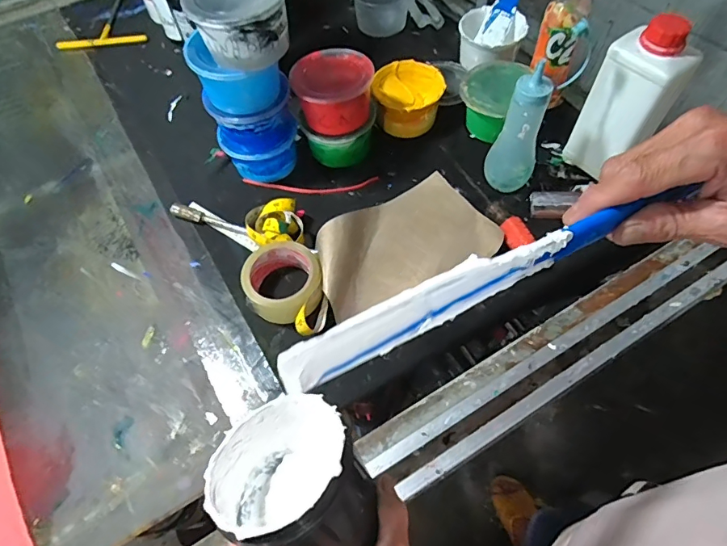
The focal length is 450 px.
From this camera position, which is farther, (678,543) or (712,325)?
(712,325)

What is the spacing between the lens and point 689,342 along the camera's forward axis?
1350 millimetres

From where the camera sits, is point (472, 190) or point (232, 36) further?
point (472, 190)

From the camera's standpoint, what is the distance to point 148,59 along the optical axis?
0.887 metres

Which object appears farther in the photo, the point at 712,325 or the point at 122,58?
the point at 712,325

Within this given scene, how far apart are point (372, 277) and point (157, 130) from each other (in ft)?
1.556

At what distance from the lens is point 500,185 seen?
2.166 feet

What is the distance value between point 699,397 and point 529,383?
3.630 ft

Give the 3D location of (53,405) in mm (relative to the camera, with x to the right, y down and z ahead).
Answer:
(-371, 158, 544)

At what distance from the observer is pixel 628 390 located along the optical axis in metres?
1.331

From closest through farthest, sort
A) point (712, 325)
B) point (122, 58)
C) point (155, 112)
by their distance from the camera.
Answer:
point (155, 112), point (122, 58), point (712, 325)

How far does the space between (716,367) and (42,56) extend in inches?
73.11

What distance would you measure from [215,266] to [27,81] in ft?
2.073

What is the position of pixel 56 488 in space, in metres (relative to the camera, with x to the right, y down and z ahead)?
(-0.335, 0.235, 0.497)

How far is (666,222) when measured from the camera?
26.6cm

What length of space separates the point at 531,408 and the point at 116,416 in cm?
47.4

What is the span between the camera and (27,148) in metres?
0.786

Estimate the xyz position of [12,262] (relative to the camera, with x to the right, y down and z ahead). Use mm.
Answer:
(-506, -16, 656)

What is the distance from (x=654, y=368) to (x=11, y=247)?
5.120ft

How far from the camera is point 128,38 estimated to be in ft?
2.972

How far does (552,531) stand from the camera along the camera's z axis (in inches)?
29.87

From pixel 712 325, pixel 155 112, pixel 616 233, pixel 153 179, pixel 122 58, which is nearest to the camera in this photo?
pixel 616 233

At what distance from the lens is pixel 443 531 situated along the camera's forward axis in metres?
1.154
